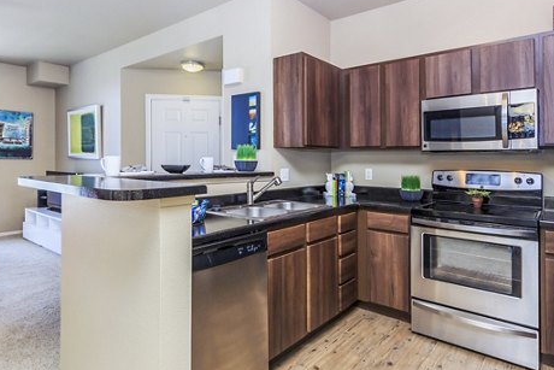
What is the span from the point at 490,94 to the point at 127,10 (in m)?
3.37

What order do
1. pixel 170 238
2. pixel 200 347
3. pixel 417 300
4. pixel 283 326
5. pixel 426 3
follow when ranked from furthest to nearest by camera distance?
1. pixel 426 3
2. pixel 417 300
3. pixel 283 326
4. pixel 200 347
5. pixel 170 238

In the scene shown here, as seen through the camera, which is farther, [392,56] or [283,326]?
[392,56]

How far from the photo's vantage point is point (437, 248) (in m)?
2.62

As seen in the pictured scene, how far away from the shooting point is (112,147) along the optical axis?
4.79m

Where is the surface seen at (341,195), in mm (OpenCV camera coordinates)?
(578, 94, 3245)

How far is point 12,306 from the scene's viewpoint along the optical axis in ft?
9.69

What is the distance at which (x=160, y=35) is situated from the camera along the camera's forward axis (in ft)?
13.2

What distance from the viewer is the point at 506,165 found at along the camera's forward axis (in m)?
2.88

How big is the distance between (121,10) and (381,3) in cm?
258

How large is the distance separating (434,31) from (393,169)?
50.6 inches

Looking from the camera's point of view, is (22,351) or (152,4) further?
(152,4)

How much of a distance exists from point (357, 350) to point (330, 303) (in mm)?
349

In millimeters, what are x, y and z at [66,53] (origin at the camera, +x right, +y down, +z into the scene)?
(-3033, -1894, 4874)

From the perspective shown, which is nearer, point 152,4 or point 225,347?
point 225,347

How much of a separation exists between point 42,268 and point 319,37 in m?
4.02

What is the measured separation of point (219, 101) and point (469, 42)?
9.89 feet

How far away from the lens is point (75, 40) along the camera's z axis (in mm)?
4328

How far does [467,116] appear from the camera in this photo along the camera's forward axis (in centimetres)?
272

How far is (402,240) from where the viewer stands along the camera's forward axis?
277 centimetres

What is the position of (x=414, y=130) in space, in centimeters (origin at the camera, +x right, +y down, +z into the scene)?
(114, -45, 299)

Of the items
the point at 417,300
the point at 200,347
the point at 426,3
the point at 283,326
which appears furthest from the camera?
the point at 426,3

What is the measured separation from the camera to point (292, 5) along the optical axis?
3.20 meters
